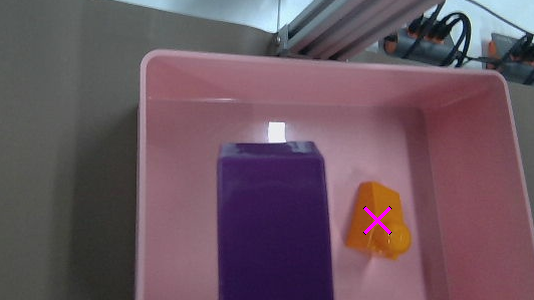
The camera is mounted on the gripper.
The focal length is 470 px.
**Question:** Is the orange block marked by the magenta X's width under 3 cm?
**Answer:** no

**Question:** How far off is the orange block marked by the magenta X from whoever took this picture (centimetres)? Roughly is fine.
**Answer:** Looks like 41 cm.

